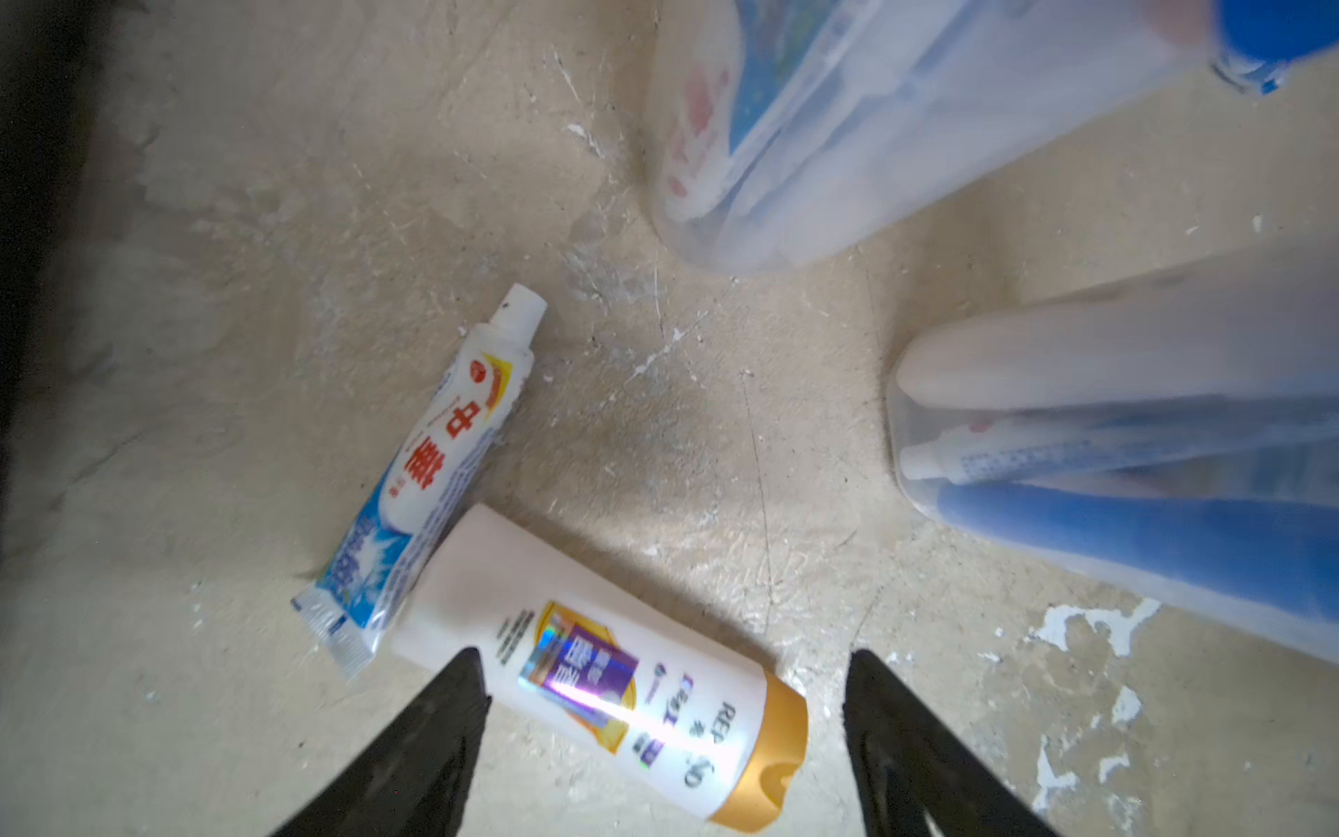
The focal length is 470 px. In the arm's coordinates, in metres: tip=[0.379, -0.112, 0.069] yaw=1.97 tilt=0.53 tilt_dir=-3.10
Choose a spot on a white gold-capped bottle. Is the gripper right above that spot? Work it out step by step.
White gold-capped bottle: pixel (601, 667)
Spot straight below the gripper: (637, 604)
Gap right in the picture ≈ -0.011 m
Gap up in the picture ≈ -0.013 m
Picture right, in the arm's axes = (cos(yaw), sin(yaw)) = (cos(1.97), sin(1.97)) = (-0.389, 0.921)
Picture up, in the arm's axes = (-sin(yaw), cos(yaw)) = (-0.921, -0.389)
Move = gap right × picture right + gap up × picture up = -0.011 × (-0.389, 0.921) + (-0.013) × (-0.921, -0.389) = (0.016, -0.005) m
Target = tip + move = (0.379, -0.112) + (0.016, -0.005) = (0.395, -0.117) m
Length of the move = √(0.016² + (-0.005)²) = 0.017 m
Lined up (within 0.02 m)? 0.017 < 0.02, so yes
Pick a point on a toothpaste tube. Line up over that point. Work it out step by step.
Toothpaste tube: pixel (427, 479)
Spot straight below the gripper: (637, 604)
Gap right in the picture ≈ -0.055 m
Gap up in the picture ≈ 0.035 m
Picture right, in the arm's axes = (cos(yaw), sin(yaw)) = (cos(1.97), sin(1.97)) = (-0.389, 0.921)
Picture up, in the arm's axes = (-sin(yaw), cos(yaw)) = (-0.921, -0.389)
Move = gap right × picture right + gap up × picture up = -0.055 × (-0.389, 0.921) + 0.035 × (-0.921, -0.389) = (-0.011, -0.064) m
Target = tip + move = (0.379, -0.112) + (-0.011, -0.064) = (0.368, -0.176) m
Length of the move = √((-0.011)² + (-0.064)²) = 0.065 m
Lined up already (within 0.02 m)? 0.065 ≥ 0.02, so no
